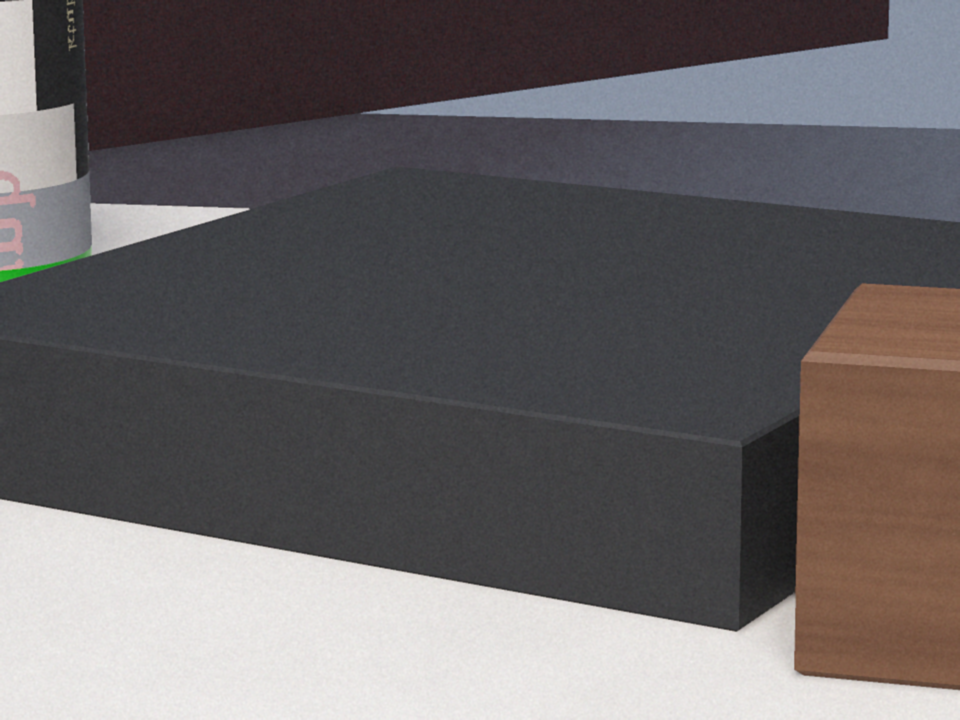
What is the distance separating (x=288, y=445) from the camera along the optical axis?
0.562 meters

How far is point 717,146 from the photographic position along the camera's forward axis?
16.421 ft

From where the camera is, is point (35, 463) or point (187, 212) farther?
point (187, 212)

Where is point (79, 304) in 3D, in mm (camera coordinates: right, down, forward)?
(-87, -12, 621)

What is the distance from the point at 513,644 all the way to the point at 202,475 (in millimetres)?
90

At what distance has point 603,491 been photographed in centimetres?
52.7

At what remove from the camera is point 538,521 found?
536mm

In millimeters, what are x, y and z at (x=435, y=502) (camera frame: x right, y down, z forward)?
(-8, 27, 547)

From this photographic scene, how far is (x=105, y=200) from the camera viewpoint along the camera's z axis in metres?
4.539

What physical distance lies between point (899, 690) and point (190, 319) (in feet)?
0.617

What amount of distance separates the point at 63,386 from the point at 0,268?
0.175 m

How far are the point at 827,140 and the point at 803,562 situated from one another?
462.2 centimetres

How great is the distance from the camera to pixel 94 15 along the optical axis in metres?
4.945

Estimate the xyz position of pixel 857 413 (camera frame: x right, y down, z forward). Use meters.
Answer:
(0.064, 0.009, 0.483)

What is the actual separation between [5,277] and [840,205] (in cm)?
378.4

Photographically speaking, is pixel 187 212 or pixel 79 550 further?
pixel 187 212

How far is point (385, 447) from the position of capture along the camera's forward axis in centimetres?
55.0

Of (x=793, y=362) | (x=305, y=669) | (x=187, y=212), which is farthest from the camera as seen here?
(x=187, y=212)

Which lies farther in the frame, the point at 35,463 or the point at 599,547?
the point at 35,463

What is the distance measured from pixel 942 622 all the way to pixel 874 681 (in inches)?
0.66

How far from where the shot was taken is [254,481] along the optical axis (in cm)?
56.8

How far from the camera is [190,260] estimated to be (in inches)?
26.19

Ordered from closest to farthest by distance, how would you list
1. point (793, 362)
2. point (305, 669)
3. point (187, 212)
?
point (305, 669) < point (793, 362) < point (187, 212)
